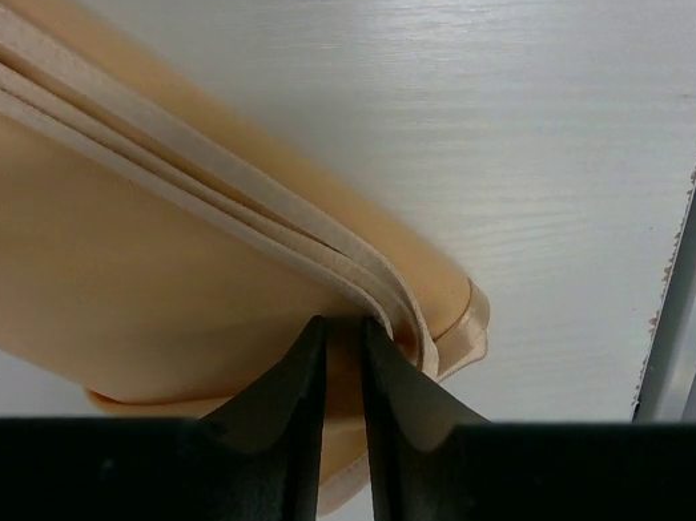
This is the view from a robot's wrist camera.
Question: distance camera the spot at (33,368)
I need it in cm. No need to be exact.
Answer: 15 centimeters

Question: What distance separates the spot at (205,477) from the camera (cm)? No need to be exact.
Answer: 4 centimeters

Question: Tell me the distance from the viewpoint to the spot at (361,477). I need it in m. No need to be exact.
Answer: 0.16 meters

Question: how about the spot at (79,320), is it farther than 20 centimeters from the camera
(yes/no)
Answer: no

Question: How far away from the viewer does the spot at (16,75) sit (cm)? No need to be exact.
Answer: 11 centimeters

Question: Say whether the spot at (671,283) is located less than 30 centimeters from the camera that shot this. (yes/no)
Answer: yes

